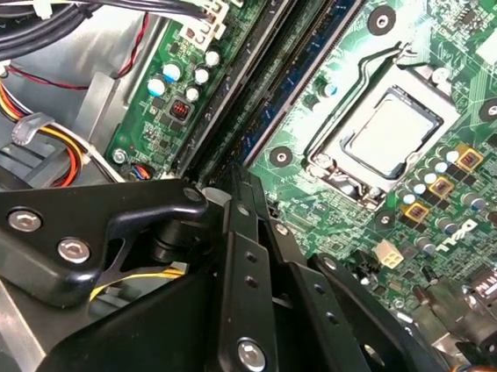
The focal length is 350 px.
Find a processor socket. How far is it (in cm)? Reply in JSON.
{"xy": [383, 127], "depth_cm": 17.0}
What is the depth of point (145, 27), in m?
0.158
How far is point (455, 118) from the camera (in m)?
0.167
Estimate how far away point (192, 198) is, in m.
0.115
